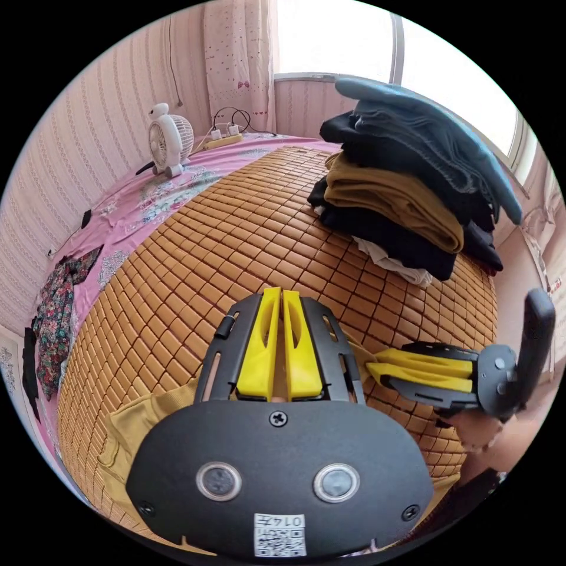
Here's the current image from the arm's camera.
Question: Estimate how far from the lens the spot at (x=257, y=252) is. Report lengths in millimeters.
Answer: 259

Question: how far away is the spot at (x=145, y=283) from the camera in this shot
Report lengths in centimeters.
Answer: 23.8

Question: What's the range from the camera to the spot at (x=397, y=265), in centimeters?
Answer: 22.2

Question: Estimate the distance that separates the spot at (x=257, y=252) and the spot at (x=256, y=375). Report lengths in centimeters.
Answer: 21.8

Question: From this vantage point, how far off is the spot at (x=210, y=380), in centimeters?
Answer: 6.1

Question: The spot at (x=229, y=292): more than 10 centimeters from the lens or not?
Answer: yes

